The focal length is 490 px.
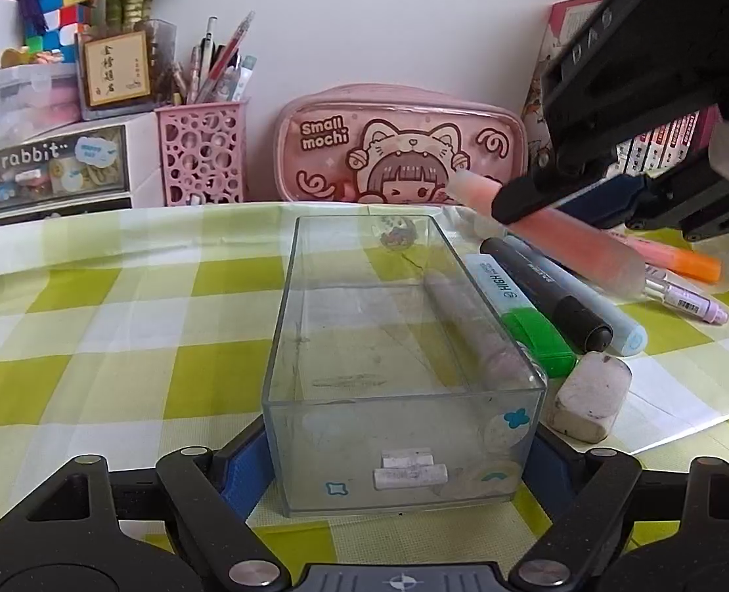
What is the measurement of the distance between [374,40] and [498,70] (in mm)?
135

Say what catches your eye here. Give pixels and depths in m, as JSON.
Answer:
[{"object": "green cap", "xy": [525, 317], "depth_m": 0.222}]

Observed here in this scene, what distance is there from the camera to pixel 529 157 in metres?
0.471

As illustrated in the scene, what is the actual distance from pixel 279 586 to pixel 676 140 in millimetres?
435

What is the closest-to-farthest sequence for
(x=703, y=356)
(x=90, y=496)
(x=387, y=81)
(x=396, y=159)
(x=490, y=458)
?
(x=90, y=496), (x=490, y=458), (x=703, y=356), (x=396, y=159), (x=387, y=81)

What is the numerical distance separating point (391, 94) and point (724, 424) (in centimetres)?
34.3

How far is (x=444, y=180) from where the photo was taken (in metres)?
0.413

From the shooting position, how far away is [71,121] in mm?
345

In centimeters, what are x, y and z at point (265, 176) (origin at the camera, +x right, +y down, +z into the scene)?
(-9.2, -11.0, 44.0)

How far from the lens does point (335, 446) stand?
118 millimetres

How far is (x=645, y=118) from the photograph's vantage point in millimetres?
123

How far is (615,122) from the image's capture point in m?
0.127

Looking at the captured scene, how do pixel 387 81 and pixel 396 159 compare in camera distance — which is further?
pixel 387 81

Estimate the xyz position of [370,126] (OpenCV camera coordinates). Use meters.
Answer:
(0.004, -0.137, 0.381)

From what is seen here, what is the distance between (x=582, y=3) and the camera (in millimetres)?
384

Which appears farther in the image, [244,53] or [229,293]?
[244,53]

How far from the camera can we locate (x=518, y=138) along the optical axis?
420mm

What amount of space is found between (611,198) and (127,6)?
0.396 m
